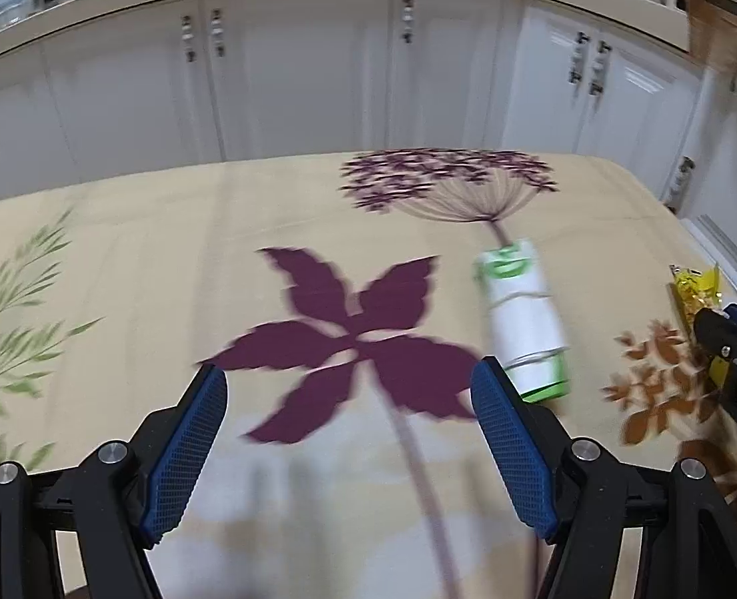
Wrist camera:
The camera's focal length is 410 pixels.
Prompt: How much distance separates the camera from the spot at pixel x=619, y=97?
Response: Maybe 615 millimeters.

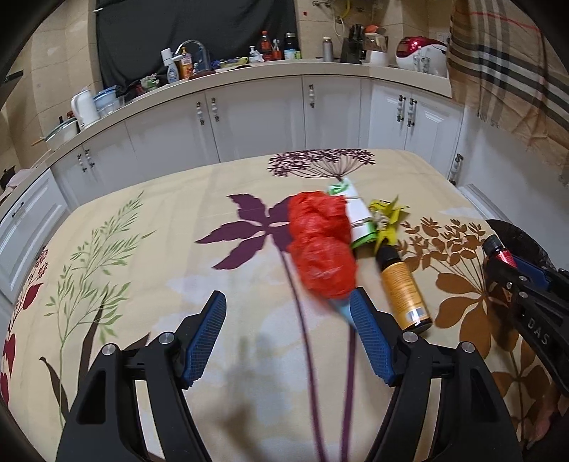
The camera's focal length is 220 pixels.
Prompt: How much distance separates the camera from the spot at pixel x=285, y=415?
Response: Maybe 100 millimeters.

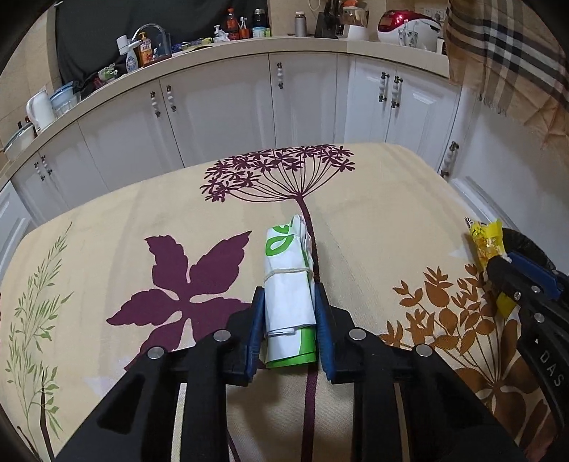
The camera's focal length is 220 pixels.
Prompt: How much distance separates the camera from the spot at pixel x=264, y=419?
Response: Maybe 84 millimeters.

